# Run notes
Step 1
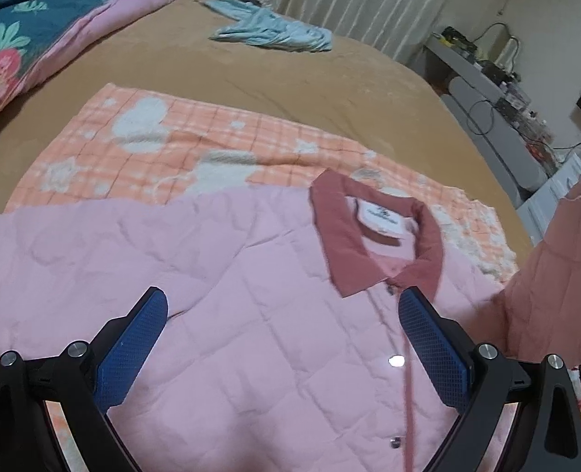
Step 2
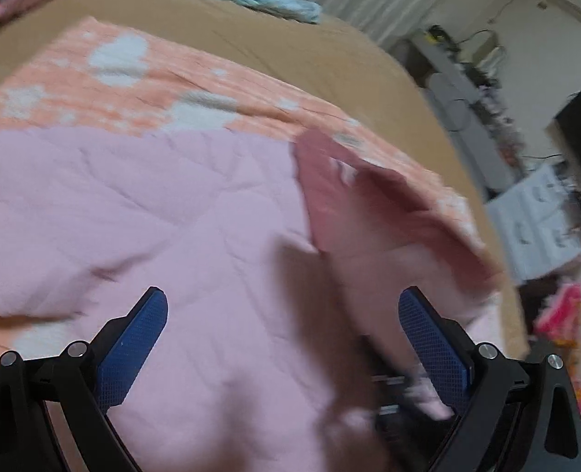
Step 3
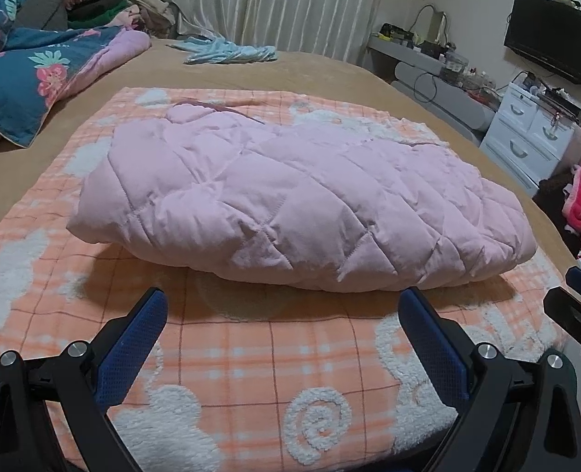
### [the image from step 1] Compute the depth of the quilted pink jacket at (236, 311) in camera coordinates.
The scene depth at the quilted pink jacket at (236, 311) is 10.2 inches.

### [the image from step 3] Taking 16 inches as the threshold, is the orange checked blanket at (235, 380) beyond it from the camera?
no

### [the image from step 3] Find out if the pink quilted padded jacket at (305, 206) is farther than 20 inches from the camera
no

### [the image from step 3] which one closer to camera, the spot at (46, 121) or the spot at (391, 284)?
Measured from the camera, the closer of the spot at (46, 121) and the spot at (391, 284) is the spot at (391, 284).

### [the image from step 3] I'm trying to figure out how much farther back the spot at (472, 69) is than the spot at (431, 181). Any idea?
The spot at (472, 69) is more remote from the camera than the spot at (431, 181) by 52.2 inches.

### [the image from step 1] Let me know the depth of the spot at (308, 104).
Along the camera's viewing axis, the spot at (308, 104) is 23.2 inches out.

